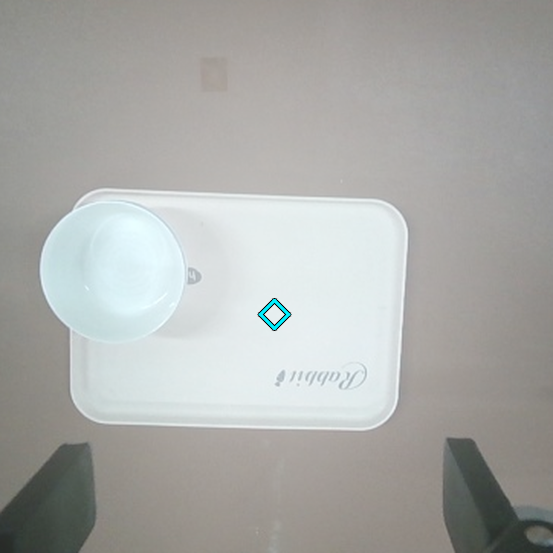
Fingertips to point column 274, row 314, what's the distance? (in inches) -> 15.5 in
